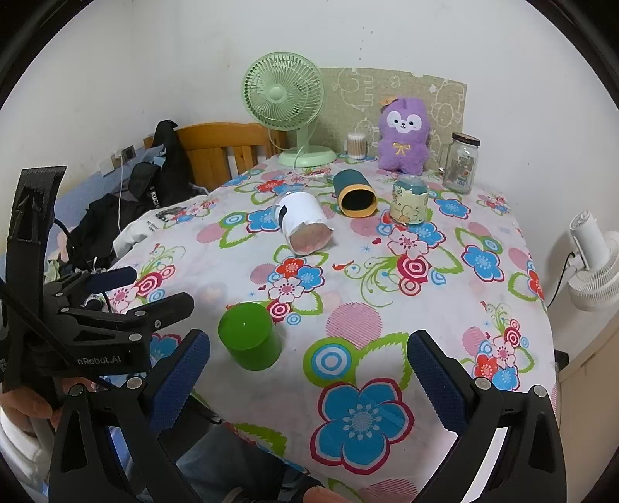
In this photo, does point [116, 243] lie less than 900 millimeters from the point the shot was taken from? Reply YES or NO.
YES.

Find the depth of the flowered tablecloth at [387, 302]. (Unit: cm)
26.2 centimeters.

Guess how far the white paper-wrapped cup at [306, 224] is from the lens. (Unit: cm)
28.8 centimeters.

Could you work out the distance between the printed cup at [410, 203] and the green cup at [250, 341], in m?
0.309 meters.

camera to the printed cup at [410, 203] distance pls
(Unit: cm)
34.5 centimeters.

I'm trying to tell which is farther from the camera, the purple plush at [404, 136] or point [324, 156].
Point [324, 156].

